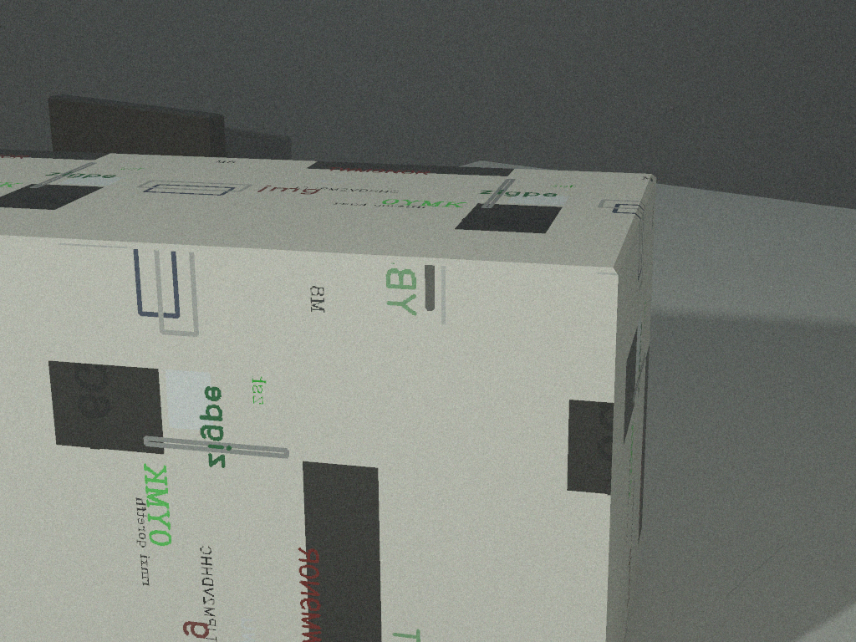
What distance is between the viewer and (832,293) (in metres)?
0.441

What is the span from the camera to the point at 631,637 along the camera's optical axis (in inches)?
9.52

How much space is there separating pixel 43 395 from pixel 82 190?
1.63 inches

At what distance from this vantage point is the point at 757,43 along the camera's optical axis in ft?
9.257

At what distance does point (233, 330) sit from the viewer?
0.657ft

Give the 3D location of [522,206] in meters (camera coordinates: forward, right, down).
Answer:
(0.221, 0.015, -0.018)

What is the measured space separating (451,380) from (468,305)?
1.1cm

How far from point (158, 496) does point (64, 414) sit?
0.019m

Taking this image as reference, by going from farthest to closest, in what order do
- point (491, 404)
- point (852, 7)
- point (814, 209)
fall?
point (852, 7)
point (814, 209)
point (491, 404)

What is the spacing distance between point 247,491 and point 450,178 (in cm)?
6.8

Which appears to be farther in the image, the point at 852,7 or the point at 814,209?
the point at 852,7

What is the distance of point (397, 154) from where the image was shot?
9.794 feet

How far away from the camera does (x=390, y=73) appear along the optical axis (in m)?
2.935

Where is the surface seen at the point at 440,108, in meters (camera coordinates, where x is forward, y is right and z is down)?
(2.943, 0.027, -0.451)

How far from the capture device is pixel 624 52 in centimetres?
286.0

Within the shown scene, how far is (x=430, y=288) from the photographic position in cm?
19.1

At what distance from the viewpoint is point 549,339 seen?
19.0 cm

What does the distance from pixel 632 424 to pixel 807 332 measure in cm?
19.4

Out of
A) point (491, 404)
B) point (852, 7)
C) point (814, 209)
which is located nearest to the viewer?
point (491, 404)

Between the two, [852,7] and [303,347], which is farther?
[852,7]

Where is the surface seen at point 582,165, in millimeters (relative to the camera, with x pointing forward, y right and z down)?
(2942, 327, -328)

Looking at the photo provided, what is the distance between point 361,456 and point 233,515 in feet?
0.076
